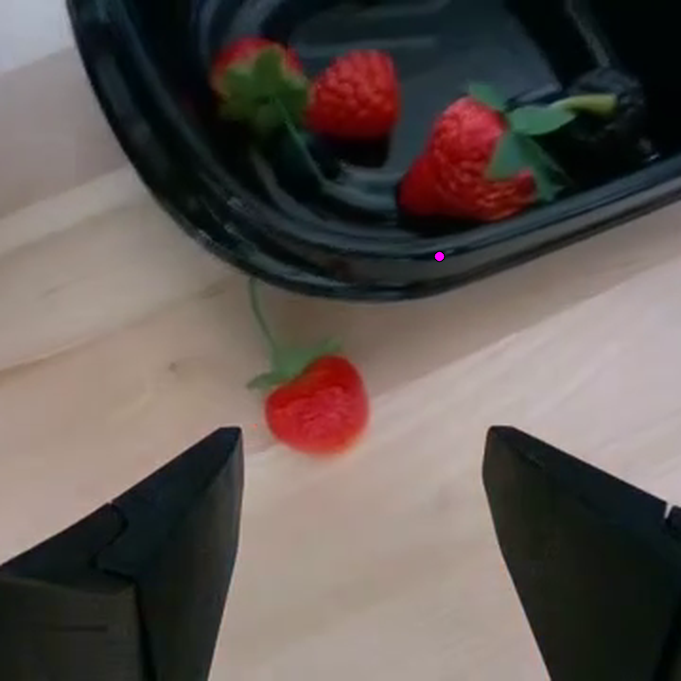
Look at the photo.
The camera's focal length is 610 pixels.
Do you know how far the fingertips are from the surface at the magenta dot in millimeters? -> 46 mm.
